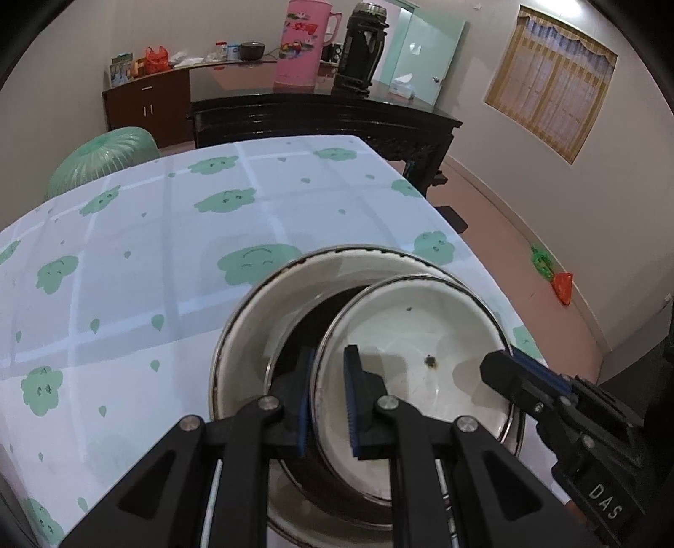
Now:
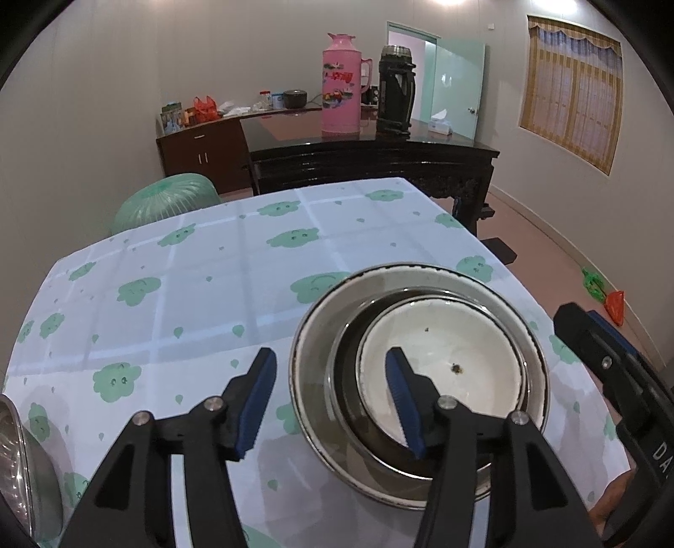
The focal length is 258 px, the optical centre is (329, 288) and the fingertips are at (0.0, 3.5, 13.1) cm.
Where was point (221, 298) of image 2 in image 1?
[140, 279]
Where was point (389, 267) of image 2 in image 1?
[340, 250]
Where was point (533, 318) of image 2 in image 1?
[496, 307]
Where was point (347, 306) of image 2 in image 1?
[291, 295]
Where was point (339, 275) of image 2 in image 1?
[277, 250]
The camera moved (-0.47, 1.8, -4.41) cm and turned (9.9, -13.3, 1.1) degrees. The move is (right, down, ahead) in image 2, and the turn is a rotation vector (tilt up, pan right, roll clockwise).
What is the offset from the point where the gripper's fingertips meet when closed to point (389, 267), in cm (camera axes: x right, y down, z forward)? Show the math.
Same point in image 1: (340, 250)
Lens distortion: small
Corrected for the turn = (340, 250) rotated by (-9.9, 13.3, -1.1) degrees = (401, 294)
Shift in y = 294 − 267 = 27 px
Pixels from centre = 294 − 288 = 6 px
Depth = (focal length × move down − pixels from centre × move ahead) / shift = (258 × 1.8 − 6 × (-4.41)) / 27 = (464.4 − (-26.46)) / 27 = 490.86 / 27 = 18.2 cm
Right of the camera ≈ 4.3 cm
Down from the camera ≈ -1.6 cm
Offset = (right, down, depth) − fingertips = (4.3, -1.6, 18.2) − (0.0, 3.5, 13.1) = (4.3, -5.1, 5.1) cm
Between the fingers? no
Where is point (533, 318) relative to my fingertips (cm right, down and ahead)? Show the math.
Same point in image 1: (496, 307)
Lens distortion: too large to triangulate
Depth by eye ≈ 21.8 cm
Right of the camera ≈ 22.6 cm
Down from the camera ≈ 3.2 cm
Offset = (right, down, depth) − fingertips = (22.6, 3.2, 21.8) − (0.0, 3.5, 13.1) = (22.6, -0.3, 8.7) cm
Between the fingers? no
